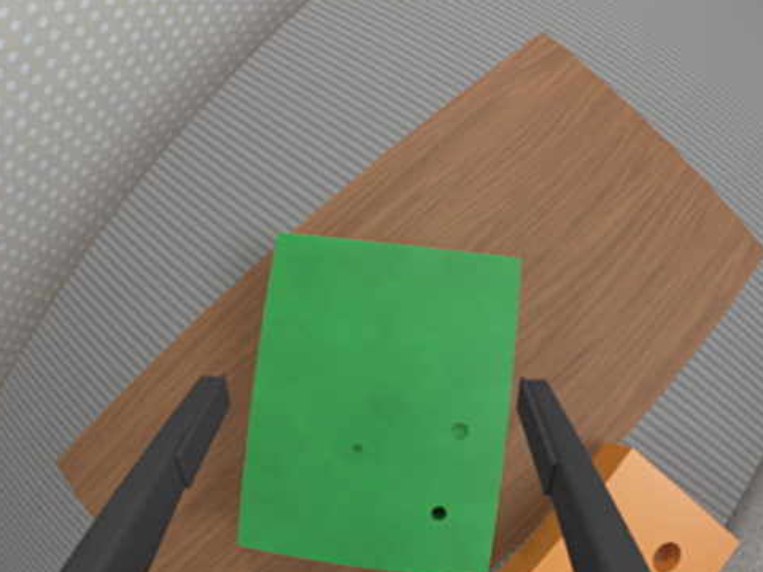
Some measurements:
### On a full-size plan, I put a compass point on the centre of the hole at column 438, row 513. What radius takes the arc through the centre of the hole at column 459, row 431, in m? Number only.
0.054

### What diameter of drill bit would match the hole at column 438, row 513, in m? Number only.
0.010

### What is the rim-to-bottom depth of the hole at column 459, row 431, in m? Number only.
0.004

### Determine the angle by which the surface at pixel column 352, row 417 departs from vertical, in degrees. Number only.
90

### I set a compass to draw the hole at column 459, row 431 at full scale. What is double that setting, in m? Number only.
0.011

